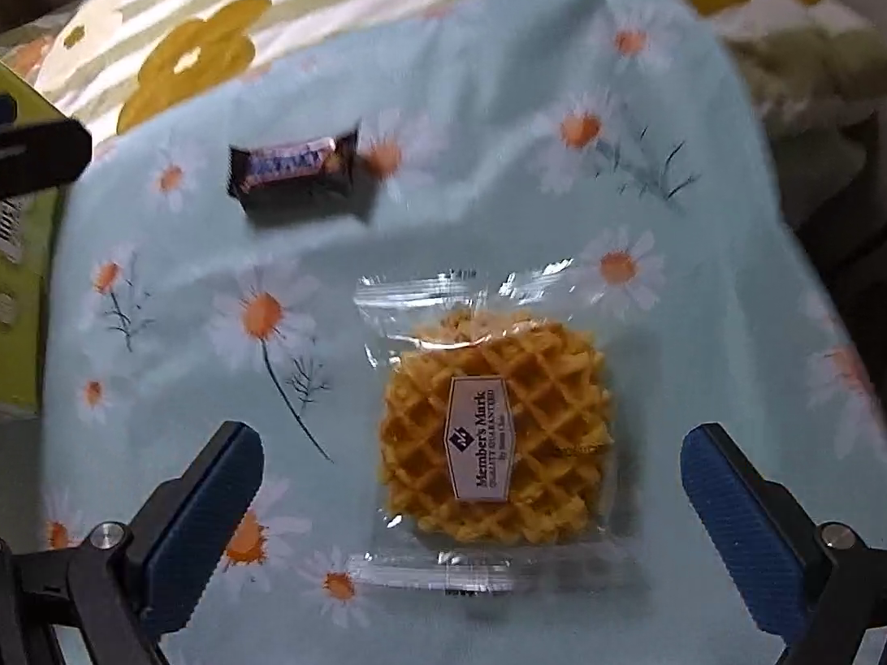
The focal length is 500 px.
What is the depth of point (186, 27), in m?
0.645
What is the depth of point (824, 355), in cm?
12.1
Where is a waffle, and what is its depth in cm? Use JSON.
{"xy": [496, 440], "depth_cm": 15.4}
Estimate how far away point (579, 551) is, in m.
0.158
